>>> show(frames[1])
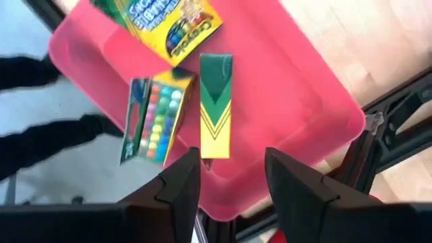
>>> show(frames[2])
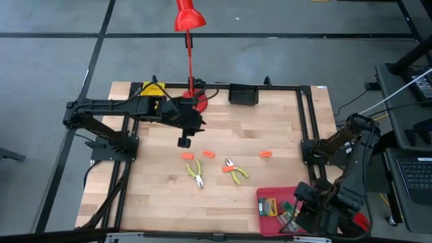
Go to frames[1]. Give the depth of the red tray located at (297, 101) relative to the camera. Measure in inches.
10.1

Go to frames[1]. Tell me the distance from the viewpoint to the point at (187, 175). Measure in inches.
3.0

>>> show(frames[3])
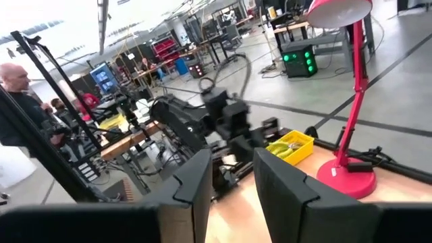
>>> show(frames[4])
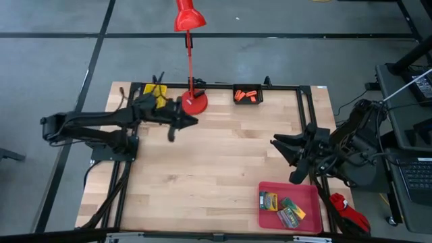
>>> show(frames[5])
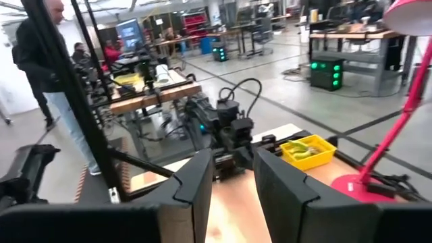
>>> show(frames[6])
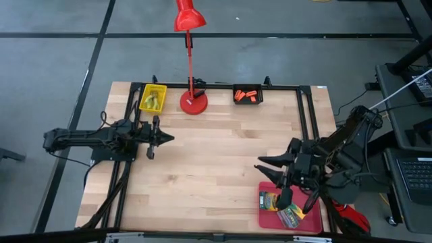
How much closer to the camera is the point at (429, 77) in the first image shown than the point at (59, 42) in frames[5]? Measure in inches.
10.5

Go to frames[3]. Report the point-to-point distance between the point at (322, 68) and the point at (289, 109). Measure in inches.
51.9

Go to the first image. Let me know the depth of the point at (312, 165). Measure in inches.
8.6

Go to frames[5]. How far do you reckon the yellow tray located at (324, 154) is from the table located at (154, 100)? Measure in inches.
57.2

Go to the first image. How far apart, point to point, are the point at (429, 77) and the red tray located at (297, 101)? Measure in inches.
5.2

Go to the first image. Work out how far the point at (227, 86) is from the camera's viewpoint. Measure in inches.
7.0

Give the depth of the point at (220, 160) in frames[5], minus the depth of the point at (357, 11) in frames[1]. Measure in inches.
14.9

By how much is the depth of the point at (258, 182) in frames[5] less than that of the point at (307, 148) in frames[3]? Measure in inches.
26.7

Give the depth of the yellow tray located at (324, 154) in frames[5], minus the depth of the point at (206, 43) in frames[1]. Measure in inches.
19.2

